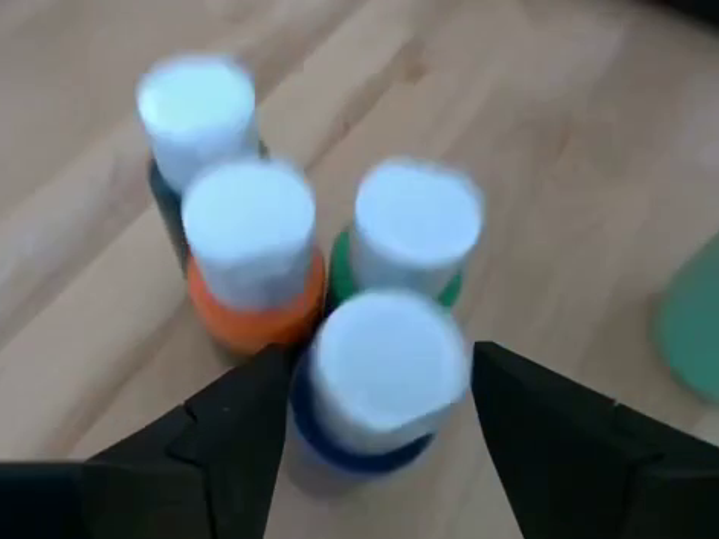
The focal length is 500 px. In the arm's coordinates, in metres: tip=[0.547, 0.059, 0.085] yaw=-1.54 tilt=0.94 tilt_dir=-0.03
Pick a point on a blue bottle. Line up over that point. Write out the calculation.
Blue bottle: pixel (365, 380)
Where the gripper would land: (378, 362)
Error right in the picture ≈ -0.006 m
Error up in the picture ≈ -0.012 m
Picture right, in the arm's axes = (cos(yaw), sin(yaw)) = (cos(-1.54), sin(-1.54)) = (0.031, -1.000)
Picture up, in the arm's axes = (-sin(yaw), cos(yaw)) = (1.000, 0.031)
Move = error right * picture right + error up * picture up = -0.006 * (0.031, -1.000) + (-0.012) * (1.000, 0.031) = (-0.012, 0.006) m
Goal = tip + move = (0.547, 0.059) + (-0.012, 0.006) = (0.535, 0.065) m
Length of the move = sqrt((-0.012)^2 + 0.006^2) = 0.013 m
Lined up to begin with (within 0.02 m)? 0.013 < 0.02, so yes
